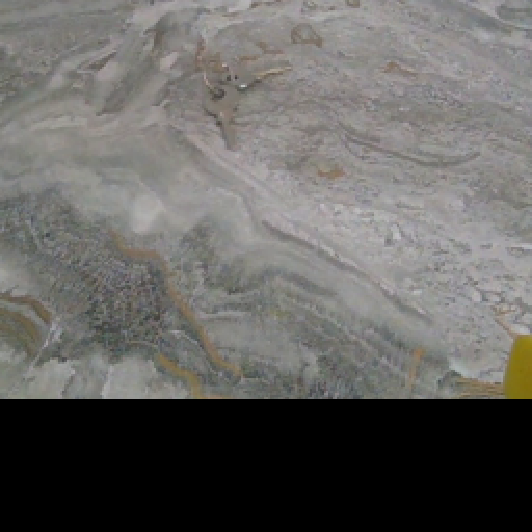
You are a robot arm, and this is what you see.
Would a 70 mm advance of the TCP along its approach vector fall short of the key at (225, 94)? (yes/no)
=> yes
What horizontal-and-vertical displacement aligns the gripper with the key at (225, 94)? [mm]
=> Jog 8 mm to the left and 7 mm up.
